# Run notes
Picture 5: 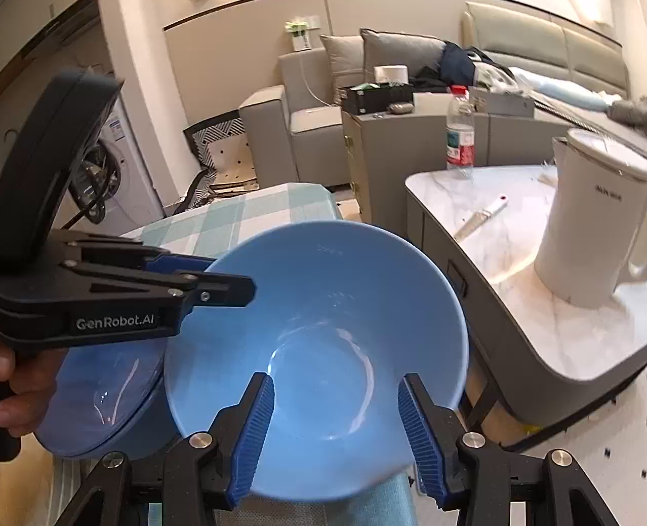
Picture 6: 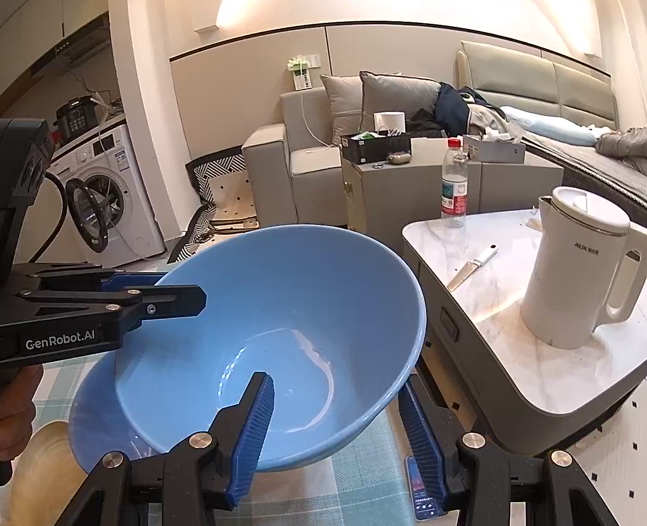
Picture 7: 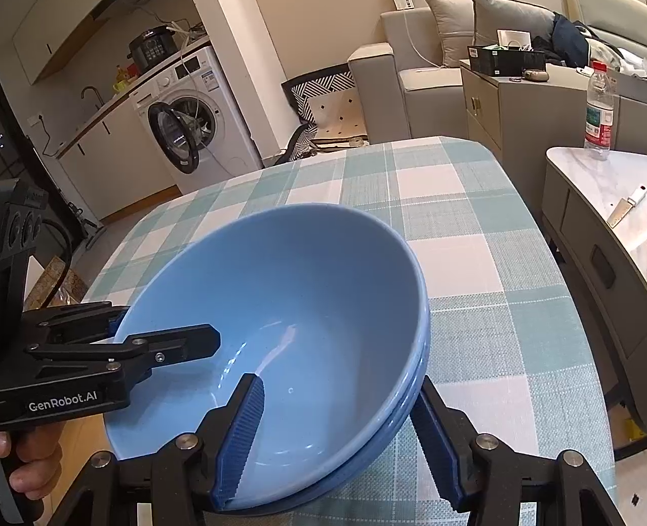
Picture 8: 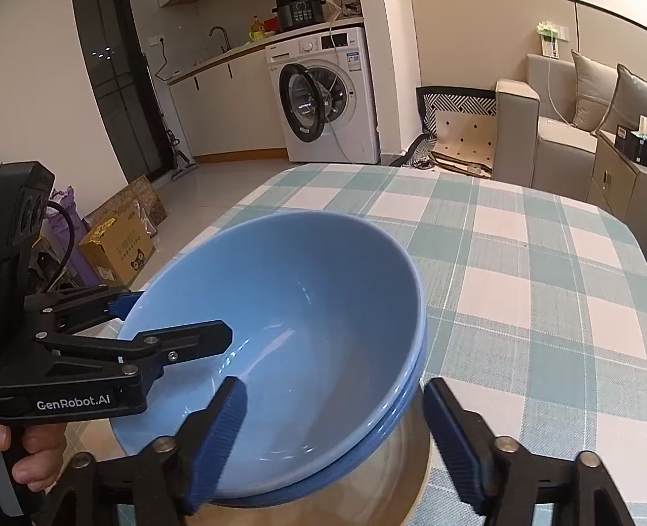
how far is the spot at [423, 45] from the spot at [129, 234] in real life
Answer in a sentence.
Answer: My estimate is 2.03 meters.
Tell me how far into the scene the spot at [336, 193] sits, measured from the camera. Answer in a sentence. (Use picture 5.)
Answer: The depth is 1.50 meters.
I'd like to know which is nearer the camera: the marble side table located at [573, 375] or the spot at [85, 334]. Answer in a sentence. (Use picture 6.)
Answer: The spot at [85, 334] is closer.
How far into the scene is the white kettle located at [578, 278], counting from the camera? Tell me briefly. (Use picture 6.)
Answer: About 0.33 meters.
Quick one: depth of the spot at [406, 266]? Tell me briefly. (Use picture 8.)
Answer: Somewhere near 0.14 meters.
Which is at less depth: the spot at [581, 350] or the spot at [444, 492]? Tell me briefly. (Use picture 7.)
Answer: Should be the spot at [444, 492].
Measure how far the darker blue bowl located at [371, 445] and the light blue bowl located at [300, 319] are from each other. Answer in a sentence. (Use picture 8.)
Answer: They're about 0.12 meters apart.
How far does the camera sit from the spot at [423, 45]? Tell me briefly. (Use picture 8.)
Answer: Close to 1.57 meters.
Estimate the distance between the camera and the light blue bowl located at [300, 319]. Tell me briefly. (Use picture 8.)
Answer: Close to 0.20 meters.
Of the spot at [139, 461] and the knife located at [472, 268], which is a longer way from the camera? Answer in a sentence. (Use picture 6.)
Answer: I think the knife located at [472, 268].
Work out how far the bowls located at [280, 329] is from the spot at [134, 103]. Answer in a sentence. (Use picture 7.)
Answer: They're about 1.95 meters apart.
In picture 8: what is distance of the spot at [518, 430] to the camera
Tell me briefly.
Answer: Approximately 0.17 meters.
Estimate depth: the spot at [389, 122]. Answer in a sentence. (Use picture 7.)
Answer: The spot at [389, 122] sits about 1.23 meters away.
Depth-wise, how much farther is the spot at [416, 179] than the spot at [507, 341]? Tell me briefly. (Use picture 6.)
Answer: About 0.38 meters further away.
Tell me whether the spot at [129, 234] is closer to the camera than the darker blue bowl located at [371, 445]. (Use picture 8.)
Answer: no
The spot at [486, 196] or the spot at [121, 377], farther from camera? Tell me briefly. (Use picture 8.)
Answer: Probably the spot at [486, 196].
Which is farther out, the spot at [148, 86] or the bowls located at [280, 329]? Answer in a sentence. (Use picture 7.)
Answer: My answer is the spot at [148, 86].
